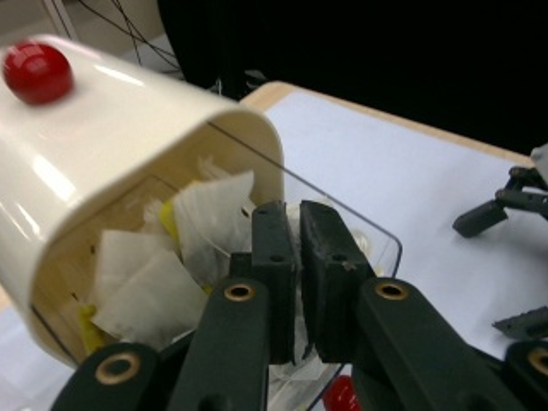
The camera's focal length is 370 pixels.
Q: Reading the photo left to right like a line of English text, do you come to the lid knob after or before the photo's centre?
Options: before | after
A: before
Q: If I drag the lid knob straight away from the packet at pixel column 220, row 209, which way does it move in the image, left or right?
Options: right | left
A: left
